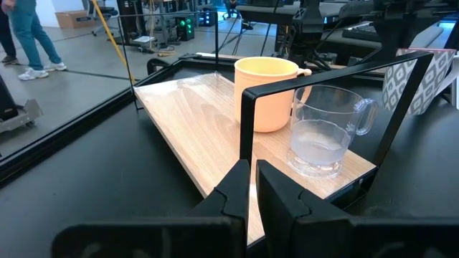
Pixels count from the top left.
Relative to the gripper, the mug at (434, 83) is on the right.
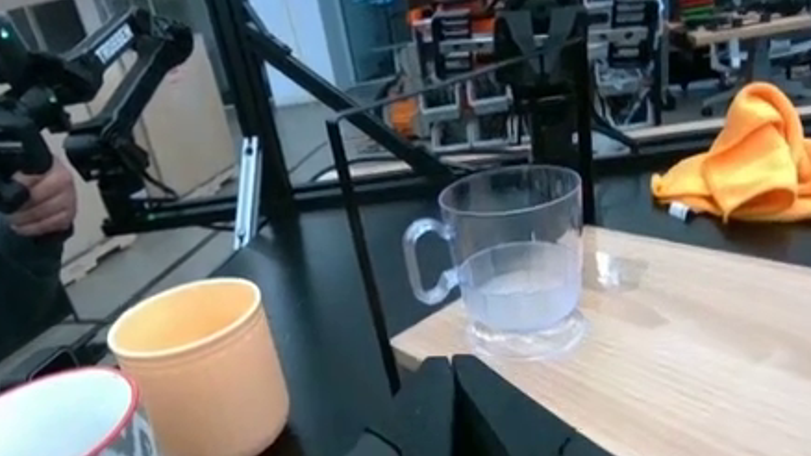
Relative to the gripper, the cup at (204, 360) is on the left.
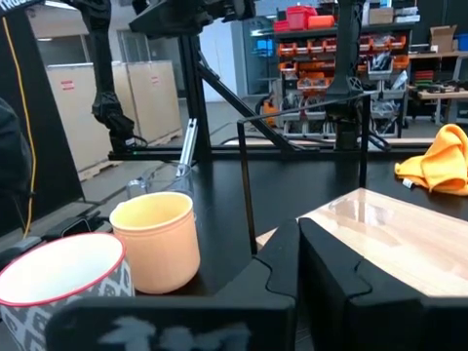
Relative to the gripper, the cup at (74, 268) is on the left.
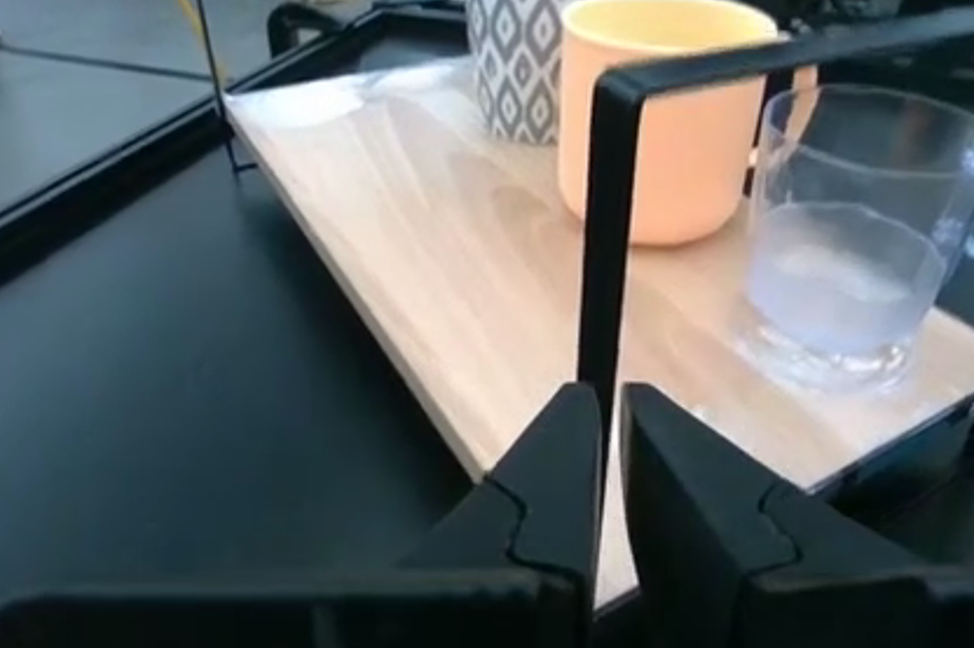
Relative to the gripper, the yellow mug is on the right.
